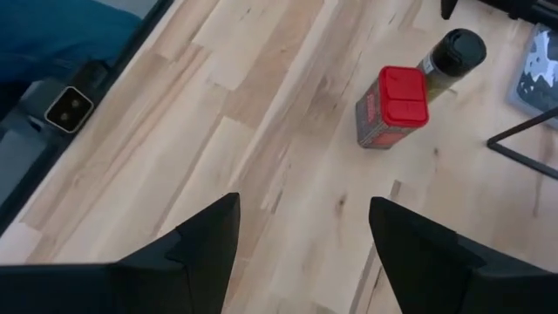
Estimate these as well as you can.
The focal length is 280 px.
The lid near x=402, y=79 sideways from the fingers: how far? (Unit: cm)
right by 11
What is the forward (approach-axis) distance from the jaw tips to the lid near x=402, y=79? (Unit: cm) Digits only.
20
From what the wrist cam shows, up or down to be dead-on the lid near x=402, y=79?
up
